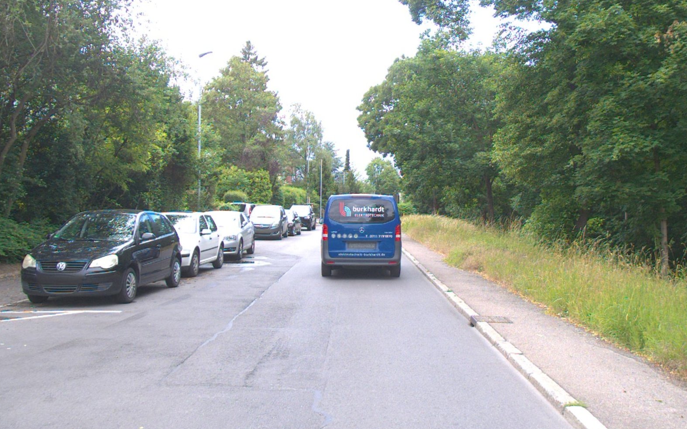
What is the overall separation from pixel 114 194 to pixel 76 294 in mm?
13903

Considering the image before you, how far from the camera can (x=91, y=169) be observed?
1879 cm

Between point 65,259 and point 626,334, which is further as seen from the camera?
point 65,259

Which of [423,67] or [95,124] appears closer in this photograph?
[95,124]

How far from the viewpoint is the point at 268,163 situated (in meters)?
65.2

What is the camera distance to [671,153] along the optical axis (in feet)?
53.3

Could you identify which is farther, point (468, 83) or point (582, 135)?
point (468, 83)

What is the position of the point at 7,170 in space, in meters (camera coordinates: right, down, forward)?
(-7.40, -0.93, 15.87)

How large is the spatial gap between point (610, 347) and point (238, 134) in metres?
59.4

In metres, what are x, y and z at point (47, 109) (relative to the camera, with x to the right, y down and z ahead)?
(-7.48, -2.54, 18.16)

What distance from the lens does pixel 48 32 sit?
16.2 meters

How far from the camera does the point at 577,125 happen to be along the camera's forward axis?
19.7 metres

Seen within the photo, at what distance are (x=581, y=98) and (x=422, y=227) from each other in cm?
2211

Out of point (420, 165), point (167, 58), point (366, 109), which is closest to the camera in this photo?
point (167, 58)

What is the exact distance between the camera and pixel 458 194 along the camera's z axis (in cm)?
4044

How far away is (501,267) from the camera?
50.9ft

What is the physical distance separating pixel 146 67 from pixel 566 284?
1363cm

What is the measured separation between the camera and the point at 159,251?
42.1 ft

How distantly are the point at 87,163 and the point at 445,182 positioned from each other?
907 inches

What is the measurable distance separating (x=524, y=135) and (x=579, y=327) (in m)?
11.6

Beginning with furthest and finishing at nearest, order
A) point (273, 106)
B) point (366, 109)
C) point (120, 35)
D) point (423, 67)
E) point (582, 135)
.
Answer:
1. point (366, 109)
2. point (273, 106)
3. point (423, 67)
4. point (120, 35)
5. point (582, 135)

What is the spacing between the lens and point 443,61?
1363 inches

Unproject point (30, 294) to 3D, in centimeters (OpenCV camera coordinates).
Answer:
(-487, 118, 1121)
